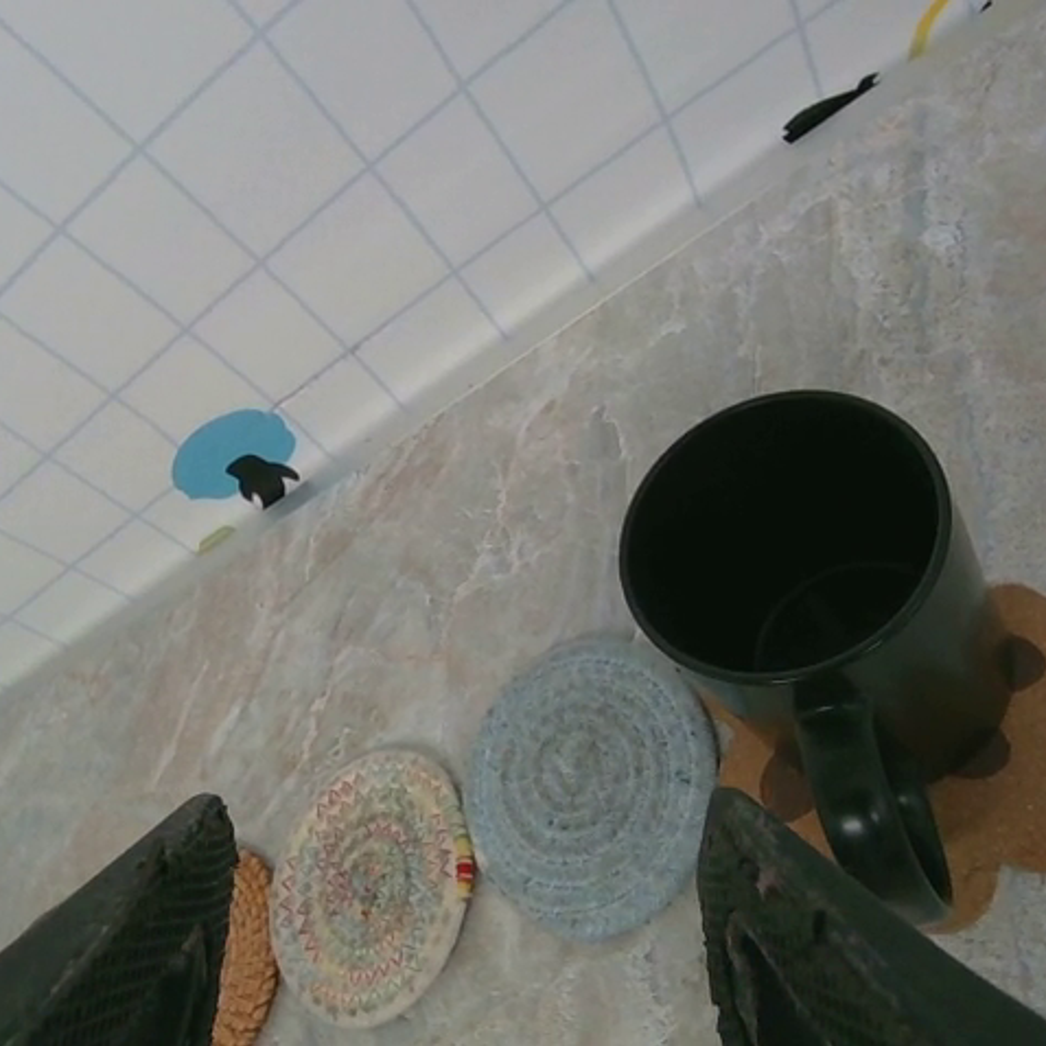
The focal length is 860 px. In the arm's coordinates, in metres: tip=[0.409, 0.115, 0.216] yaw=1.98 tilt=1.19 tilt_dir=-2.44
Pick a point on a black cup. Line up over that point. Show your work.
Black cup: at (802, 570)
Spot straight below the gripper: (916, 1025)
Offset right in the image ≈ 0.008 m (as if seen from straight overhead; perspective puts the point's pixel left of the landing spot)
Offset up in the image ≈ 0.132 m
Image right, in the arm's axes = (cos(yaw), sin(yaw)) = (cos(1.98), sin(1.98)) = (-0.398, 0.917)
Image up, in the arm's axes = (-sin(yaw), cos(yaw)) = (-0.917, -0.398)
Move = offset right × image right + offset up × image up = 0.008 × (-0.398, 0.917) + 0.132 × (-0.917, -0.398) = (-0.124, -0.045) m
Target = tip + move = (0.409, 0.115) + (-0.124, -0.045) = (0.285, 0.070) m
Distance to move = √((-0.124)² + (-0.045)²) = 0.132 m
Lined up before the move (within 0.02 m)? 0.132 ≥ 0.02, so no
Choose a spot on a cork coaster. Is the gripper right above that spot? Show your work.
Cork coaster: at (1025, 808)
Spot straight below the gripper: (916, 1025)
Offset right in the image ≈ 0.043 m
Offset up in the image ≈ 0.049 m
Image right, in the arm's axes = (cos(yaw), sin(yaw)) = (cos(1.98), sin(1.98)) = (-0.398, 0.917)
Image up, in the arm's axes = (-sin(yaw), cos(yaw)) = (-0.917, -0.398)
Move = offset right × image right + offset up × image up = 0.043 × (-0.398, 0.917) + 0.049 × (-0.917, -0.398) = (-0.062, 0.020) m
Target = tip + move = (0.409, 0.115) + (-0.062, 0.020) = (0.347, 0.135) m
Distance to move = √((-0.062)² + 0.020²) = 0.065 m
Lined up (within 0.02 m)? 0.065 ≥ 0.02, so no
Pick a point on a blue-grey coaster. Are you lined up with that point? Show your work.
Blue-grey coaster: at (594, 764)
Spot straight below the gripper: (916, 1025)
Offset right in the image ≈ -0.084 m
Offset up in the image ≈ 0.091 m
Image right, in the arm's axes = (cos(yaw), sin(yaw)) = (cos(1.98), sin(1.98)) = (-0.398, 0.917)
Image up, in the arm's axes = (-sin(yaw), cos(yaw)) = (-0.917, -0.398)
Move = offset right × image right + offset up × image up = -0.084 × (-0.398, 0.917) + 0.091 × (-0.917, -0.398) = (-0.050, -0.113) m
Target = tip + move = (0.409, 0.115) + (-0.050, -0.113) = (0.359, 0.002) m
Distance to move = √((-0.050)² + (-0.113)²) = 0.124 m
Lined up (within 0.02 m)? 0.124 ≥ 0.02, so no
